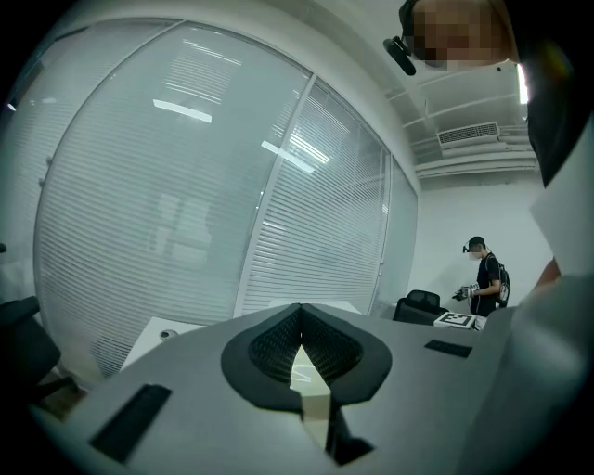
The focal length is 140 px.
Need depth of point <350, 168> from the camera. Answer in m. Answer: 0.826 metres
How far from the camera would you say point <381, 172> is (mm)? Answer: 1054 millimetres
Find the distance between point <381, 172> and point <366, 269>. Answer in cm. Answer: 84.9 centimetres
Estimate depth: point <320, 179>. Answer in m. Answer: 0.700 metres
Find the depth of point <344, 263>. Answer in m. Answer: 0.814 metres
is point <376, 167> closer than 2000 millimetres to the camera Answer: yes
